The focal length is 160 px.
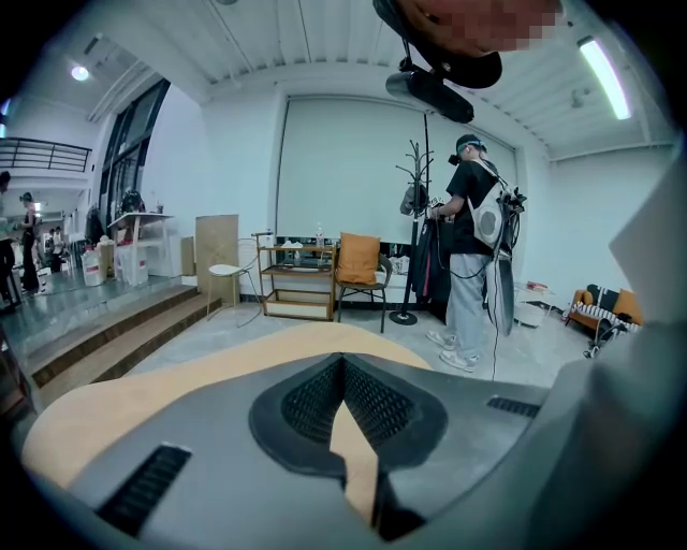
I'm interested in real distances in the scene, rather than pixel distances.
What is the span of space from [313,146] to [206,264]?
1.802 metres

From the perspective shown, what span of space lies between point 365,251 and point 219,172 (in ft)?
5.998

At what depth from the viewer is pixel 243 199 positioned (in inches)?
57.48

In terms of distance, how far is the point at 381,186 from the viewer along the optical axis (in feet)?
5.396

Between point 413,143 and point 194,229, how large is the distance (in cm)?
277.4

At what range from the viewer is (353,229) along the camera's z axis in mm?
1742

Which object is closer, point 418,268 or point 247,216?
point 418,268

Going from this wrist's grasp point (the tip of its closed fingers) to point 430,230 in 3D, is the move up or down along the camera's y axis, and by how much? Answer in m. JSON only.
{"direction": "up", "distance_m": 0.394}

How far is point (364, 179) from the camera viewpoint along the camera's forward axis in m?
1.630

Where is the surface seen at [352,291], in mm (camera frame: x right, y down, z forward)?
(121, 172, 1696)

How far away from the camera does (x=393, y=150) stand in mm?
1553

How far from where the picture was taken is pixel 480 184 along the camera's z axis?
0.647 m

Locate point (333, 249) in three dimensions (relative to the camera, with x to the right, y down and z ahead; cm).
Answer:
(-6.2, -20.4, 128.1)

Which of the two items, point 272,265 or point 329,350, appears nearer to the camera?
point 329,350

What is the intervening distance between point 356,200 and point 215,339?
184.6 cm

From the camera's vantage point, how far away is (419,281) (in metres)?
1.228

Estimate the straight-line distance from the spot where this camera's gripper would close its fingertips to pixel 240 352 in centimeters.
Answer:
39.9

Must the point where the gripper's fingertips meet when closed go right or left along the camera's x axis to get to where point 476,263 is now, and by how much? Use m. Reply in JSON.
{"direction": "right", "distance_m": 0.752}

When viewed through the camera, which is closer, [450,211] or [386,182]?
[450,211]

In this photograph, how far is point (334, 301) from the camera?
1.621 metres

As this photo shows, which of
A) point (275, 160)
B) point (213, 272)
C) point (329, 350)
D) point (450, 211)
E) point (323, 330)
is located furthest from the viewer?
point (275, 160)

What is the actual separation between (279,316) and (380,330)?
928 millimetres

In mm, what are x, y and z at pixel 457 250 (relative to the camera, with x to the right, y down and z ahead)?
(691, -145, 837)

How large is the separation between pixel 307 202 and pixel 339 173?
47.9 cm

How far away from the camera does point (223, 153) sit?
1.324 m

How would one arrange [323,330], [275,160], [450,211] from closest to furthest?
1. [323,330]
2. [450,211]
3. [275,160]

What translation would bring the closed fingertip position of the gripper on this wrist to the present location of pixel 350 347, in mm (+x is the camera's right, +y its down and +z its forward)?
(19, 152, 329)
